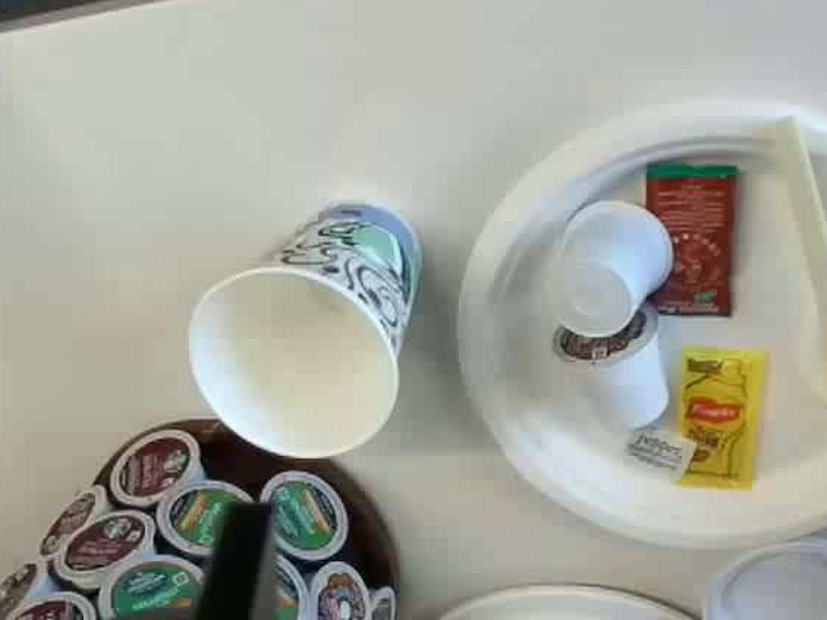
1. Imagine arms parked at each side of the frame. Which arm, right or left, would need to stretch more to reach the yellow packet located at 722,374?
left
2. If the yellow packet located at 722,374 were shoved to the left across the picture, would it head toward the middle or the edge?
the middle
